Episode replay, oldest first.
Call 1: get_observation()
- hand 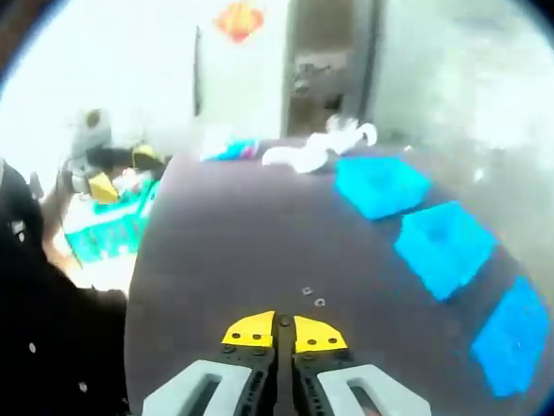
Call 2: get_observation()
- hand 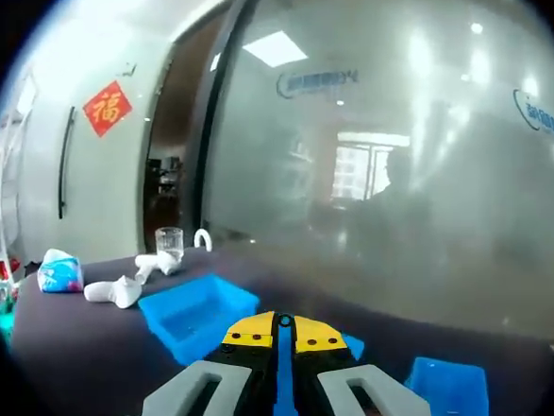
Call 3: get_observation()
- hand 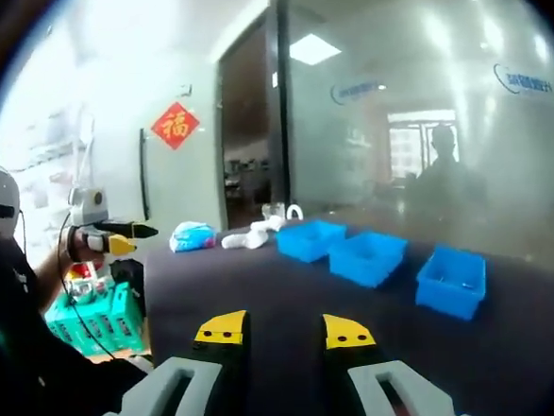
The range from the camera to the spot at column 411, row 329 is 7.3 inches.
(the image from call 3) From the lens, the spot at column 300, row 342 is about 8.1 inches away.
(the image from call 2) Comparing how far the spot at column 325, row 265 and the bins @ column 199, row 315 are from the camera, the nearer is the bins @ column 199, row 315.
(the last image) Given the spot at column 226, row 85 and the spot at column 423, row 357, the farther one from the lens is the spot at column 226, row 85.
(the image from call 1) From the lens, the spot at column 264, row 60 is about 48.7 inches away.
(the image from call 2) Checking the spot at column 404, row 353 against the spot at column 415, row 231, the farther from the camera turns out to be the spot at column 415, row 231.
